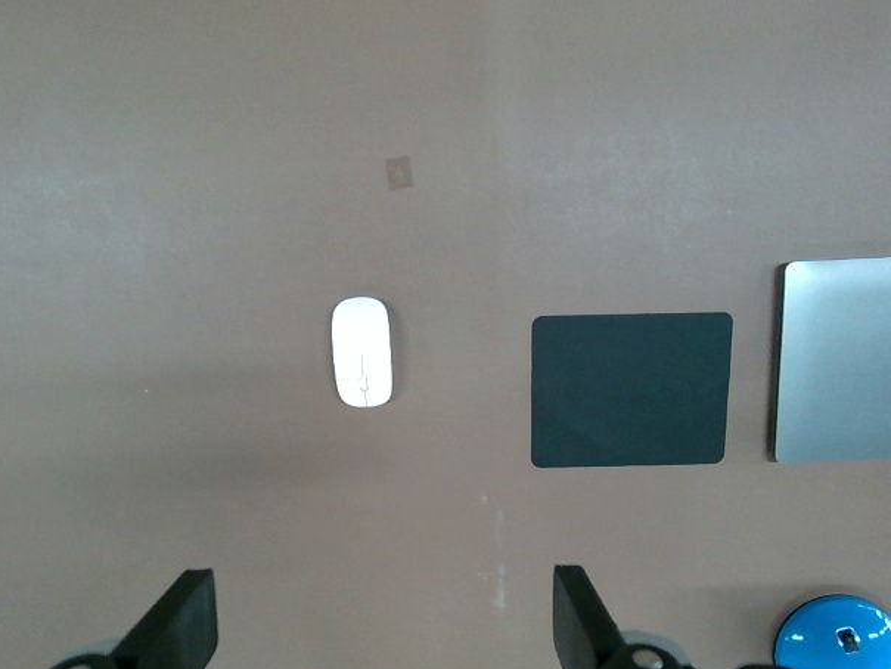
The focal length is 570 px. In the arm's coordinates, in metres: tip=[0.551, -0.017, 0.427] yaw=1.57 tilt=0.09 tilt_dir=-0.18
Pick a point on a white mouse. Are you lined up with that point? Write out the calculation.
White mouse: at (362, 318)
Spot straight below the gripper: (420, 345)
Gap right in the image ≈ -0.058 m
Gap up in the image ≈ 0.031 m
Image right, in the arm's axes = (cos(yaw), sin(yaw)) = (cos(1.57), sin(1.57)) = (0.001, 1.000)
Image up, in the arm's axes = (-sin(yaw), cos(yaw)) = (-1.000, 0.001)
Move = gap right * image right + gap up * image up = -0.058 * (0.001, 1.000) + 0.031 * (-1.000, 0.001) = (-0.031, -0.058) m
Goal = tip + move = (0.551, -0.017) + (-0.031, -0.058) = (0.520, -0.075) m
Length of the move = sqrt((-0.031)^2 + (-0.058)^2) = 0.066 m
Lined up (within 0.02 m)? 0.066 >= 0.02, so no
